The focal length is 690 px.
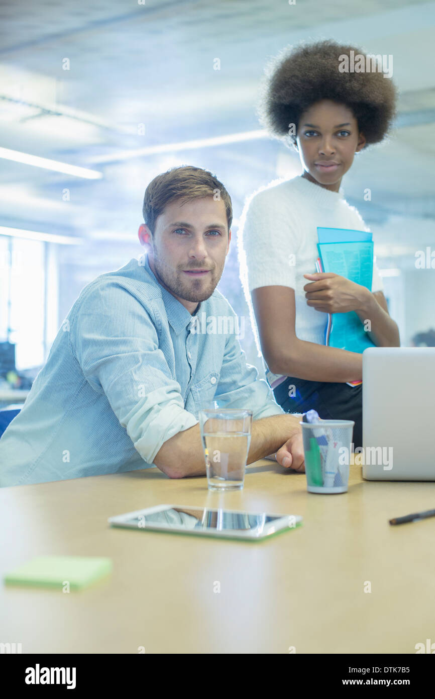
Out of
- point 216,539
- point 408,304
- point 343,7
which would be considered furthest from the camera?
point 408,304

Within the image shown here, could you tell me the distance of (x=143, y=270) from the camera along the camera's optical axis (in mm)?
1480

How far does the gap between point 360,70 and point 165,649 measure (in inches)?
72.5

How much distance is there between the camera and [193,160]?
6.30 metres

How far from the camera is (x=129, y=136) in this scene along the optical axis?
6074mm

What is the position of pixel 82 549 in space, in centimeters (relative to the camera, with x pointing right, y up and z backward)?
(-13, -20, -68)

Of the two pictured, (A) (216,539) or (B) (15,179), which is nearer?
(A) (216,539)

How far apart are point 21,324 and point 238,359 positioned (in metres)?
7.45

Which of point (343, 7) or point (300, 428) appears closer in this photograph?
point (300, 428)

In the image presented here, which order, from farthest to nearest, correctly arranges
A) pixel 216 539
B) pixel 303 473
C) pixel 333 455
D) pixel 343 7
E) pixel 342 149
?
pixel 343 7 > pixel 342 149 > pixel 303 473 > pixel 333 455 > pixel 216 539

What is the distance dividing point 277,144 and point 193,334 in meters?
4.94

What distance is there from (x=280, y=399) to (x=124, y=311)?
66 centimetres

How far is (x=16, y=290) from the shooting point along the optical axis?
28.3 feet

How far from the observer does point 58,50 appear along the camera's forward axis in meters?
4.66

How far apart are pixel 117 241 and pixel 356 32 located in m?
3.77

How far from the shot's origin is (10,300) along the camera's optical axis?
851 cm

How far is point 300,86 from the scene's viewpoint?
6.33ft

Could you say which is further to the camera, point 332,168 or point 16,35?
point 16,35

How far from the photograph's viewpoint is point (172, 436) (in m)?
1.17

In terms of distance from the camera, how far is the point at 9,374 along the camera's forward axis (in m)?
7.40

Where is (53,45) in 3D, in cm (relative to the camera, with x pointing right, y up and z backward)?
(-109, 203, -460)

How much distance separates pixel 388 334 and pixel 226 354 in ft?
1.52

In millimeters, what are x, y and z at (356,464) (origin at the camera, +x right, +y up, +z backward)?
(261, -215, -1292)
